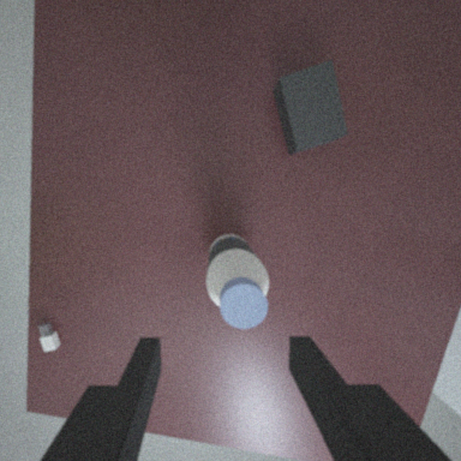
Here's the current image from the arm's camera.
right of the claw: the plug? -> no
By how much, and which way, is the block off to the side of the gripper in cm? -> About 9.1 cm right, I think.
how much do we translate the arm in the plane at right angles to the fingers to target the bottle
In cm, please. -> Correction is 1.0 cm right and 3.4 cm up.
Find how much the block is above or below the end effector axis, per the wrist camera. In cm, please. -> Should be 18.2 cm up.
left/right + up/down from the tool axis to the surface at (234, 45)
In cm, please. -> 1.9 cm right and 25.7 cm up should do it.
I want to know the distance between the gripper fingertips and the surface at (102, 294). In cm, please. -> Around 21.0 cm to the surface at (102, 294).
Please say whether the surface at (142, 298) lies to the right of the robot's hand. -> no
